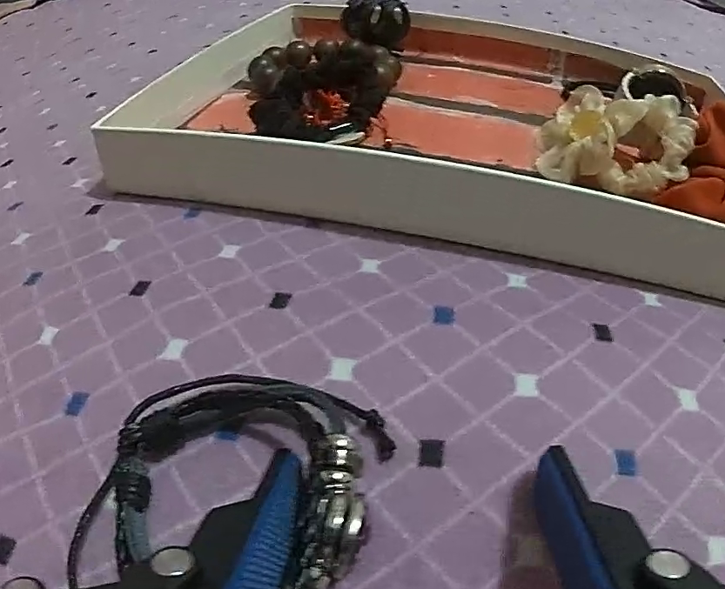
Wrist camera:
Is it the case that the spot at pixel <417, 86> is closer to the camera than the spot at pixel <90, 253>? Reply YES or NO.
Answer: NO
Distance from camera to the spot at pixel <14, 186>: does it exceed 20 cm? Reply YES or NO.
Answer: YES
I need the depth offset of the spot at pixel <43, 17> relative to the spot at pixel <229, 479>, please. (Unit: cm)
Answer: 55 cm
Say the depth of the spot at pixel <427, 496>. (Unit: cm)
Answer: 12 cm
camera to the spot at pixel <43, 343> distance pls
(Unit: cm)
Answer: 17 cm
